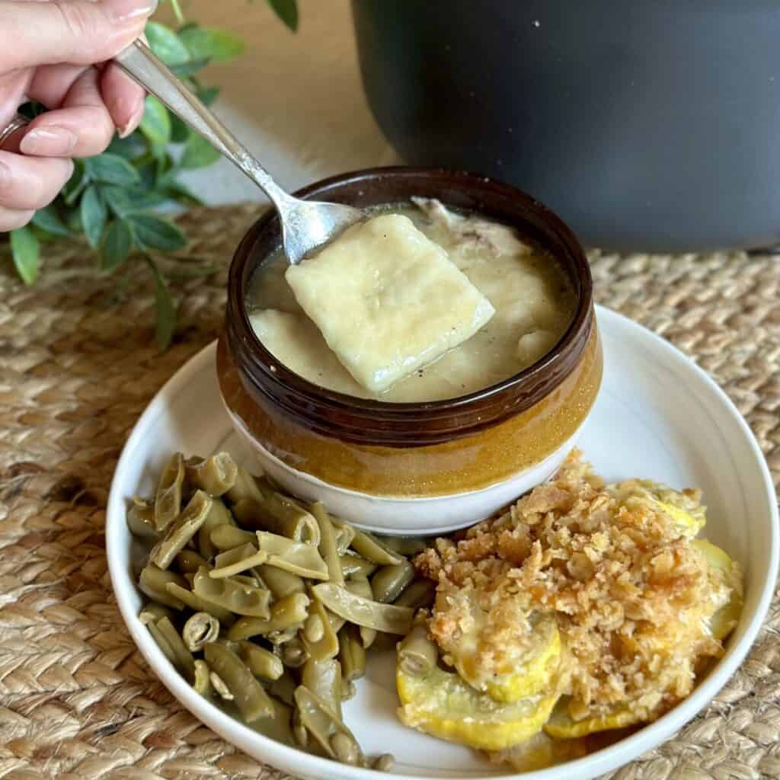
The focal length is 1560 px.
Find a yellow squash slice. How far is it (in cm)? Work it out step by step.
Location: (467, 711)
Edge pixels: (398, 697), (542, 725)
Apparent span = √((542 − 398)² + (725 − 697)²) = 147 px
Real span ≈ 4.4 cm
Depth = focal length × real span ÷ apparent span = 1560 × 4.4 ÷ 147 = 46.7 cm
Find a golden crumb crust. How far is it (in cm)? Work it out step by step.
Location: (586, 589)
Edge pixels: (420, 556), (710, 617)
Apparent span = √((710 − 420)² + (617 − 556)²) = 296 px
Real span ≈ 9.1 cm
Depth = focal length × real span ÷ apparent span = 1560 × 9.1 ÷ 296 = 48.0 cm
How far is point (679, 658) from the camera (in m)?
0.470
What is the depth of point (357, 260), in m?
0.516
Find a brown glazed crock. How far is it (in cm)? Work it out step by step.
Location: (429, 426)
Edge pixels: (224, 397), (598, 342)
Apparent span = √((598 − 224)² + (397 − 342)²) = 378 px
Real span ≈ 12.0 cm
Depth = focal length × real span ÷ apparent span = 1560 × 12.0 ÷ 378 = 49.5 cm
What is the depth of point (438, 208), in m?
0.559
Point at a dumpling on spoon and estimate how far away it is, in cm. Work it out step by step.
Location: (388, 299)
Edge pixels: (288, 268), (480, 327)
Apparent span = √((480 − 288)² + (327 − 268)²) = 201 px
Real span ≈ 6.5 cm
Depth = focal length × real span ÷ apparent span = 1560 × 6.5 ÷ 201 = 50.4 cm
